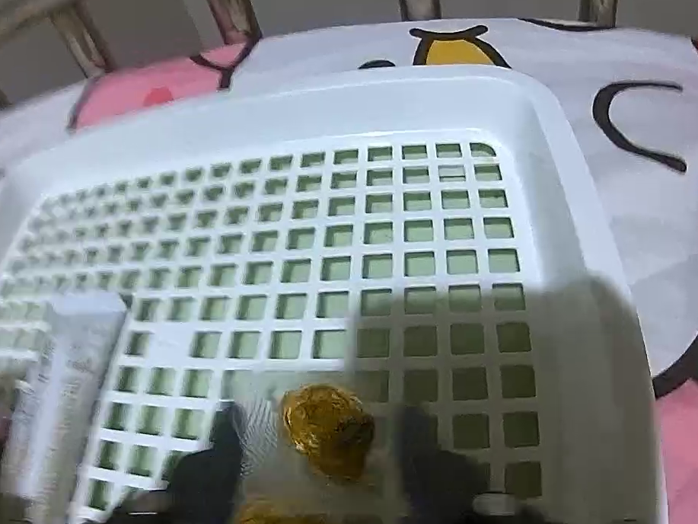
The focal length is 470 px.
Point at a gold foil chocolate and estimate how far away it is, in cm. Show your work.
Pixel: (328, 423)
Edges: (282, 417), (371, 443)
Size in pixels = √((371 - 282)² + (443 - 417)²) = 93 px
Actual size ≈ 2.7 cm
Depth = focal length · actual size / size in pixels = 470 · 2.7 / 93 = 13.6 cm
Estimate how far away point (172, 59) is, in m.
0.325
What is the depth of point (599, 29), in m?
0.237
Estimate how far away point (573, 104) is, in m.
0.204
